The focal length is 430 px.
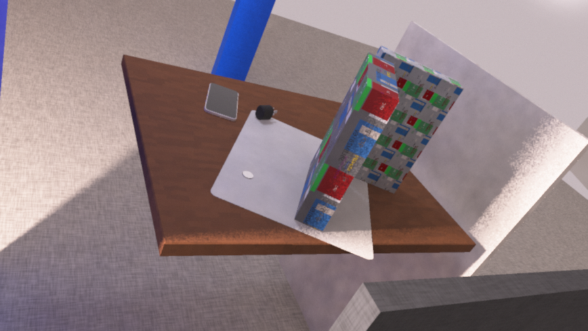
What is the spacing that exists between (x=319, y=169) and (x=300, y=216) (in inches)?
3.80

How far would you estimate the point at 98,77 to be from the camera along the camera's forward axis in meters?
2.47

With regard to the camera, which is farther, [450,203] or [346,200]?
[450,203]

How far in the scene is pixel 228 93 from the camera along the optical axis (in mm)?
1093

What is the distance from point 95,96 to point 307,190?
189.4 cm

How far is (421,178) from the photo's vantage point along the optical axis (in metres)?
1.23

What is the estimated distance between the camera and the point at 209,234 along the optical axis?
66.8 centimetres

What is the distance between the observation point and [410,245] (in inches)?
34.86

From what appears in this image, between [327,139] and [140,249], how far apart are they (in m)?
1.04

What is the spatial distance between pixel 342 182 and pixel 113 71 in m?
2.27

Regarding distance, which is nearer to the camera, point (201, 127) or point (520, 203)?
point (201, 127)

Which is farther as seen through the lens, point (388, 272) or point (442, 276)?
point (388, 272)

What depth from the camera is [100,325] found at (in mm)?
1299

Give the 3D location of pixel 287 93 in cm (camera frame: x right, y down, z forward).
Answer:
(-2.0, -21.3, 128.2)

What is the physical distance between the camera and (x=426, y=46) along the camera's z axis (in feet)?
4.15

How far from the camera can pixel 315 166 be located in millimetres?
837

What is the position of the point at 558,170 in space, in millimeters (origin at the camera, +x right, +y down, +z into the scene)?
(563, 10, 921)
